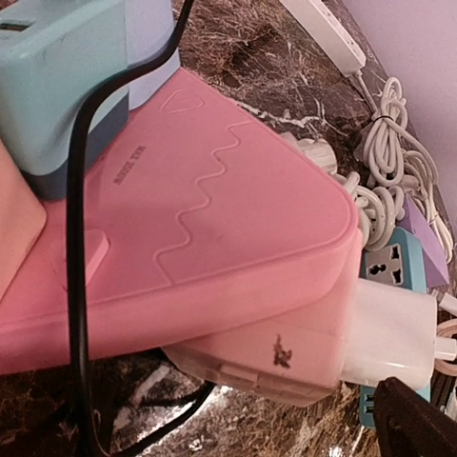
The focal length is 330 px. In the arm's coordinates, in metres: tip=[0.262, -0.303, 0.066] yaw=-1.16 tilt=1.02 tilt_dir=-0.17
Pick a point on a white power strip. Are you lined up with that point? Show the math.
White power strip: at (310, 13)
Where the gripper would land if lowered vertically: (165, 387)
Offset right in the image ≈ 0.137 m
Offset up in the image ≈ 0.381 m
Image right, in the arm's axes = (cos(yaw), sin(yaw)) = (cos(-1.16), sin(-1.16)) = (0.399, -0.917)
Image up, in the arm's axes = (-sin(yaw), cos(yaw)) = (0.917, 0.399)
Move = offset right · image right + offset up · image up = 0.137 · (0.399, -0.917) + 0.381 · (0.917, 0.399) = (0.404, 0.026) m
Goal = tip + move = (0.262, -0.303) + (0.404, 0.026) = (0.666, -0.277) m
Length of the move = √(0.404² + 0.026²) = 0.405 m
Lined up (within 0.02 m)? 0.405 ≥ 0.02, so no
